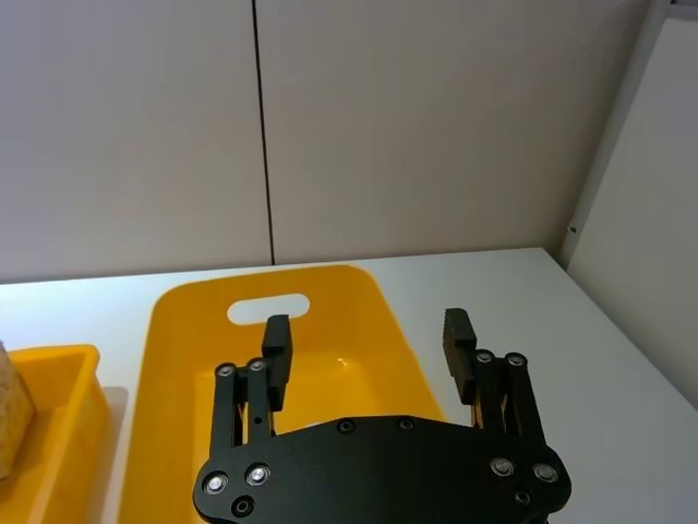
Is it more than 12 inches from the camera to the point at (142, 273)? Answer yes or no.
yes
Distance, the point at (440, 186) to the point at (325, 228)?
roughly 6.8 inches
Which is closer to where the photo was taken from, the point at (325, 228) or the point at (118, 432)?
the point at (118, 432)
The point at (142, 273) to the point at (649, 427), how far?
roughly 25.4 inches
